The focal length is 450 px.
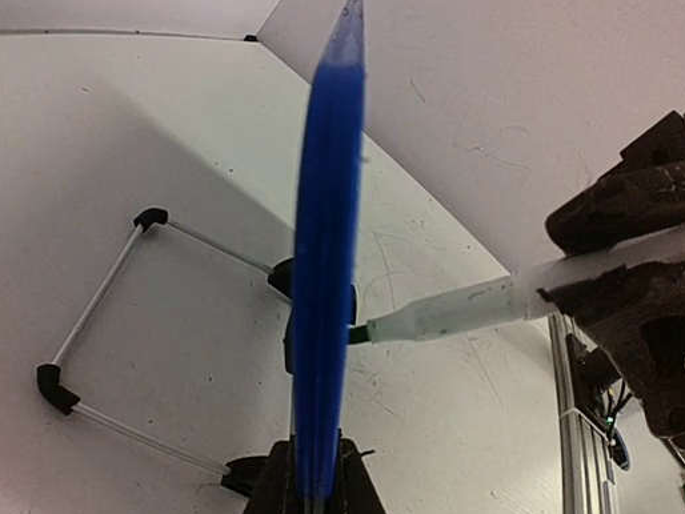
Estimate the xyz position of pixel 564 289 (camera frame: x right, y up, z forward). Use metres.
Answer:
(0.039, -0.006, 0.074)

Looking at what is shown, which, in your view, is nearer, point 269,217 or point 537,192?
point 269,217

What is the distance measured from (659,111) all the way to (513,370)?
0.50 metres

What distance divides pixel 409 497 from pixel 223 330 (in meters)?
0.17

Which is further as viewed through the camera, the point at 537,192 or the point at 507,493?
the point at 537,192

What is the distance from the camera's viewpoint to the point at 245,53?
2.172ft

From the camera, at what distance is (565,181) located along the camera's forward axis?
697 millimetres

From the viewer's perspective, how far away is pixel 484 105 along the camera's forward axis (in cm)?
69.9

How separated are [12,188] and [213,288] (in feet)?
0.49

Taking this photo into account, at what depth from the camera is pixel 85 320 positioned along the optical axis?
0.21m

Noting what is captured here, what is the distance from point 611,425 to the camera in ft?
1.80

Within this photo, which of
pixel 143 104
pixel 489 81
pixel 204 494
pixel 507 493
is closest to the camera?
pixel 204 494

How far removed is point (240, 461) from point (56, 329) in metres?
0.12

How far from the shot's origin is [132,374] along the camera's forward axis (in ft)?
0.70

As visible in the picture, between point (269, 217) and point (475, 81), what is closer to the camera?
point (269, 217)

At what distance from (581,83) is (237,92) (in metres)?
0.54

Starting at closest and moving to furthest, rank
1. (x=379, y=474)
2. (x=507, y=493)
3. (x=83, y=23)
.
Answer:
(x=379, y=474), (x=507, y=493), (x=83, y=23)

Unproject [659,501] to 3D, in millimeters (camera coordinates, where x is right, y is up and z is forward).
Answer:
(501, -393, 529)

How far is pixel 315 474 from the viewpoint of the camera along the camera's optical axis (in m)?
0.07

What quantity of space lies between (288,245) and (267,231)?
0.02 metres

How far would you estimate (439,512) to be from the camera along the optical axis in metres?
0.28

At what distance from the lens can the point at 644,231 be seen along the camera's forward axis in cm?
7.3

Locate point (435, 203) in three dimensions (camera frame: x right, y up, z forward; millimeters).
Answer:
(152, 87, 729)
